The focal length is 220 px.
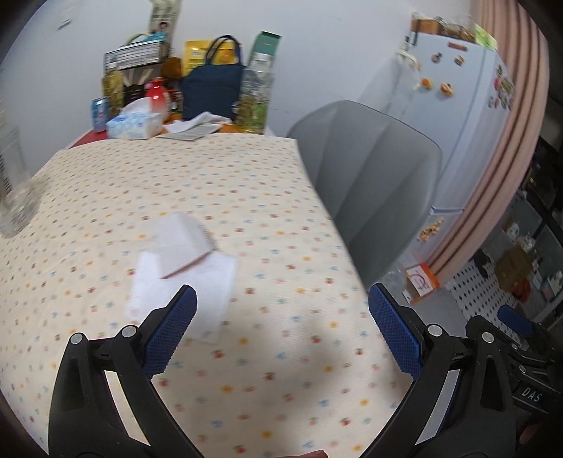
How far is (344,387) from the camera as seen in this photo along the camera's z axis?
0.478 ft

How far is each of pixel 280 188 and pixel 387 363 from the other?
0.302 meters

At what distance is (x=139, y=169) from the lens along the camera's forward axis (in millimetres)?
329

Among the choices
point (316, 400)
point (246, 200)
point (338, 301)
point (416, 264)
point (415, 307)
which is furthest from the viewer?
point (416, 264)

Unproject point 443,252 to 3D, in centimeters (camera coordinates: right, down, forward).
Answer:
(107.4, 17.8, 113.2)

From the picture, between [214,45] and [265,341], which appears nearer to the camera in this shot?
[265,341]

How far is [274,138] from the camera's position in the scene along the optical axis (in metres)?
0.527

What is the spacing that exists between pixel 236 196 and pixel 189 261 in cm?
16.1

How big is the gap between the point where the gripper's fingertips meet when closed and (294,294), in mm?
93

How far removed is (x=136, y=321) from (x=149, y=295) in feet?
0.099

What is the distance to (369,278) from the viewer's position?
1.646ft

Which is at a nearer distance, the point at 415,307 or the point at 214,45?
the point at 214,45

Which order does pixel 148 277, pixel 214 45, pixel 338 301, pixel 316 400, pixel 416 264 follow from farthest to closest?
pixel 416 264 → pixel 214 45 → pixel 338 301 → pixel 148 277 → pixel 316 400

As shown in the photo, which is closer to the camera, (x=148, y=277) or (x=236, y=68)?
(x=148, y=277)

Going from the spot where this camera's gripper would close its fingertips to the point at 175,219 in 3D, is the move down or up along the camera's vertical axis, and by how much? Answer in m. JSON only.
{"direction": "up", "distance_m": 0.040}

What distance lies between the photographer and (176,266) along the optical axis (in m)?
0.176

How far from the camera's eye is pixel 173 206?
0.275m

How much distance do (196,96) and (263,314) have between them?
0.604 meters

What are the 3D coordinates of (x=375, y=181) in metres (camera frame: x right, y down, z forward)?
(0.254, -0.119, 0.536)

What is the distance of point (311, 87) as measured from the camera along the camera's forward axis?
2.861ft

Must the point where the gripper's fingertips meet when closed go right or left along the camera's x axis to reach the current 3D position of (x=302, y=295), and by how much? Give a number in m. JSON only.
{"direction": "right", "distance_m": 0.022}

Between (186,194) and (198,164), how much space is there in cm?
9.9

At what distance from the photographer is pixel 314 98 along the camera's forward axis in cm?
91.4

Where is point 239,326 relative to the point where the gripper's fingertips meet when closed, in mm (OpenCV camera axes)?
(-37, 56, 47)

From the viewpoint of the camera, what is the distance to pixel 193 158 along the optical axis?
39.0 cm

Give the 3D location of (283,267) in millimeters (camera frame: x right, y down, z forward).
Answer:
(2, 47, 238)

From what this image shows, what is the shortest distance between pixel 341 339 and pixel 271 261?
0.114 m
